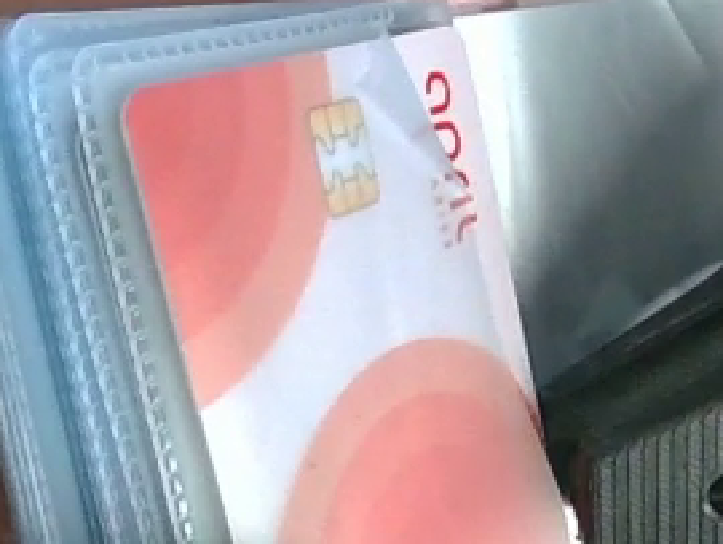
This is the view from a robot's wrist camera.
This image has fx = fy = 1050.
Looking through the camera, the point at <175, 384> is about 8.7 cm away.
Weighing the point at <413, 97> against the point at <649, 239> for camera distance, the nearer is the point at <413, 97>.
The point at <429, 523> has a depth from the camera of 11.3 cm.
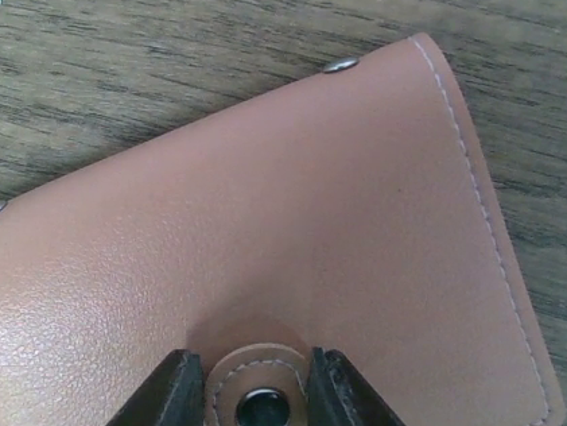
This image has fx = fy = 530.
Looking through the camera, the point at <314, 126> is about 9.3 cm away.
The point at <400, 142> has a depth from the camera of 9.2 cm.
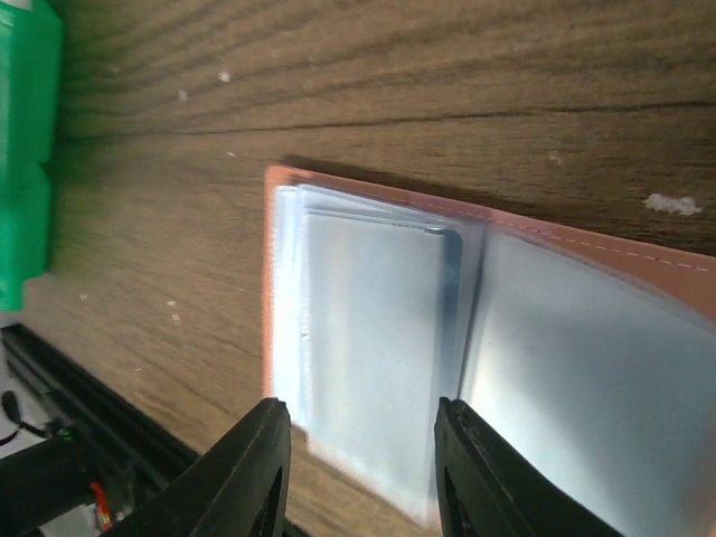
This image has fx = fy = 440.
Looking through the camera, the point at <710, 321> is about 8.8 cm away.
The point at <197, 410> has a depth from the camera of 24.5 cm.
